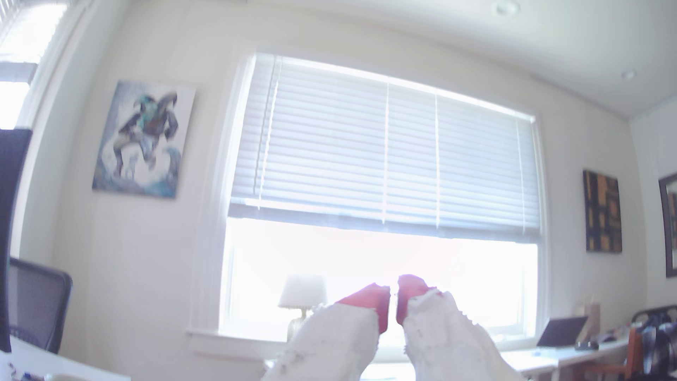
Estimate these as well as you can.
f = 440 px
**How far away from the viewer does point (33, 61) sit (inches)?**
48.0 in

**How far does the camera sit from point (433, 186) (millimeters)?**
1933 mm

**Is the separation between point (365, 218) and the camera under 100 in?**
yes

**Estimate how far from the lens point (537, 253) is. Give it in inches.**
80.2 in

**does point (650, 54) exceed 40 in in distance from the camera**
yes

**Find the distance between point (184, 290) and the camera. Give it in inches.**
58.4 in

